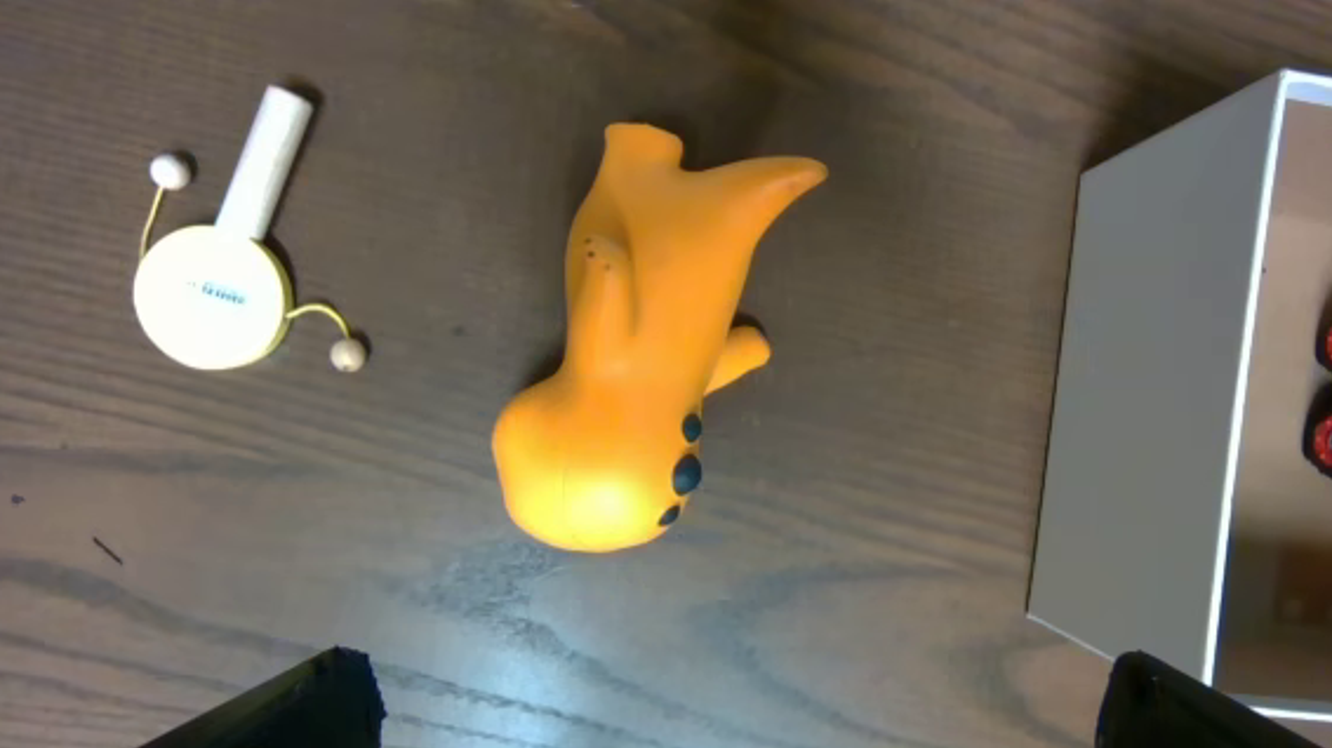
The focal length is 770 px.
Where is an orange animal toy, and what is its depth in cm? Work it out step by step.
Pixel: (598, 429)
Edges: (572, 549), (715, 168)
Apparent span = sqrt((715 - 572)**2 + (549 - 168)**2) = 407 px
Actual span ~ 13.0 cm
Distance = focal length * actual span / apparent span = 770 * 13.0 / 407 = 24.6 cm
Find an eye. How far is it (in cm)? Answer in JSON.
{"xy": [688, 469], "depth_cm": 24.1}
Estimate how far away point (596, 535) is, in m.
0.242
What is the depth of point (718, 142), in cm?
29.8
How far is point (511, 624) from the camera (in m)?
0.293
